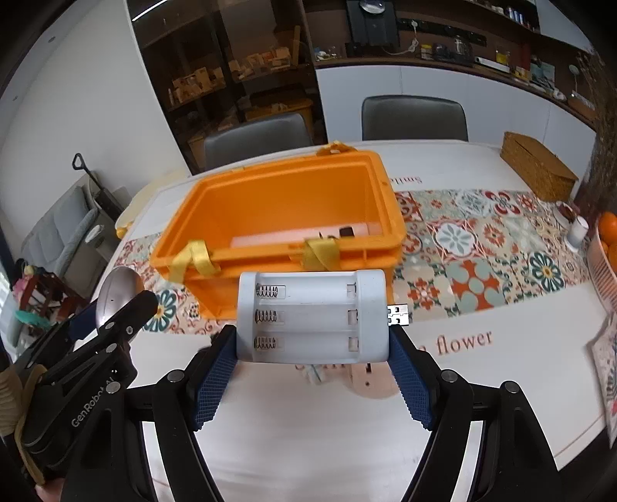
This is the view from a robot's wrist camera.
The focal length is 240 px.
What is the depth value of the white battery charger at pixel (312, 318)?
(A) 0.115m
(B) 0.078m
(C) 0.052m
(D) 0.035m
A
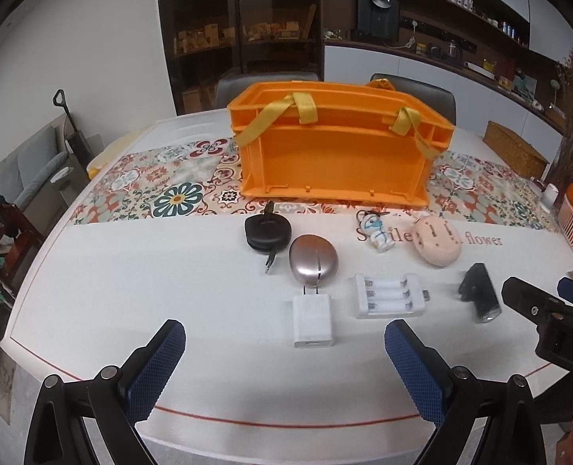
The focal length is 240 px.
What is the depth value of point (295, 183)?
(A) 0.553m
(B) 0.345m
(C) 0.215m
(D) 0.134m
B
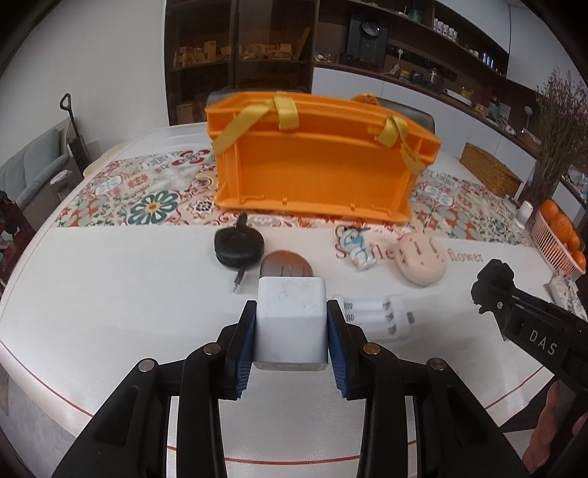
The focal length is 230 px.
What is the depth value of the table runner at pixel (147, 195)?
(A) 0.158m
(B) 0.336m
B
